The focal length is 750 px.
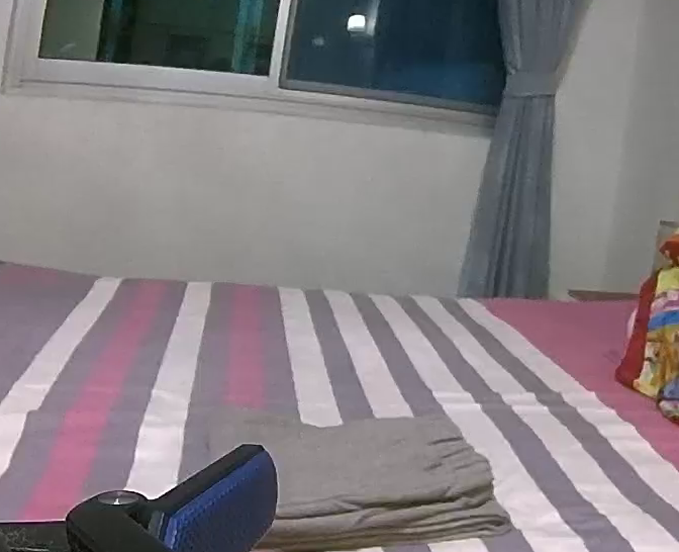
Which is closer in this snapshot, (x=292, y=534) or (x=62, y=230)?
(x=292, y=534)

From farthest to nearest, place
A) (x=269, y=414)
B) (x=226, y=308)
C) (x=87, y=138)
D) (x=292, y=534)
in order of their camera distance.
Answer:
(x=87, y=138) → (x=226, y=308) → (x=269, y=414) → (x=292, y=534)

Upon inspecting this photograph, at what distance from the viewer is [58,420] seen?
935 millimetres

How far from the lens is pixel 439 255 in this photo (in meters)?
2.483

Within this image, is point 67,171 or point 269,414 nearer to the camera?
point 269,414

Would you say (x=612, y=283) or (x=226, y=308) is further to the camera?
(x=612, y=283)

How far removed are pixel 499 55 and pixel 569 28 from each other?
0.255m

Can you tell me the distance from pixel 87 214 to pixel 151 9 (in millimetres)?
658

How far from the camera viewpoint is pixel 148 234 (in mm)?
2286

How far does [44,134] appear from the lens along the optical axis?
217.1cm

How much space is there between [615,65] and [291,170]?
46.64 inches

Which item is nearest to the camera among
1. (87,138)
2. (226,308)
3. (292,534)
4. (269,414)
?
(292,534)

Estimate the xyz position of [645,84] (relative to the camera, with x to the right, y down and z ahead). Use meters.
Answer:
(1.024, -0.666, 2.348)

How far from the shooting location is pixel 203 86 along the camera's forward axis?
7.457ft

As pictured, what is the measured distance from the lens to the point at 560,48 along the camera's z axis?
232.7 centimetres

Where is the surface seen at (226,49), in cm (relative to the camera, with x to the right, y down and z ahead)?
(-38.1, -70.7, 229.3)

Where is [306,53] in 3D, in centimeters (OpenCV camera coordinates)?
(-12.6, -70.7, 233.9)

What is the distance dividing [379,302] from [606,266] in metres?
1.275

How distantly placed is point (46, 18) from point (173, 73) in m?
0.466

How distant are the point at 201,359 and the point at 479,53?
1649mm

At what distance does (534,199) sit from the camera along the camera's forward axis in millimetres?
2397

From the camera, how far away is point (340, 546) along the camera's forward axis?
0.716 meters

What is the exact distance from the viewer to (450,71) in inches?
95.35
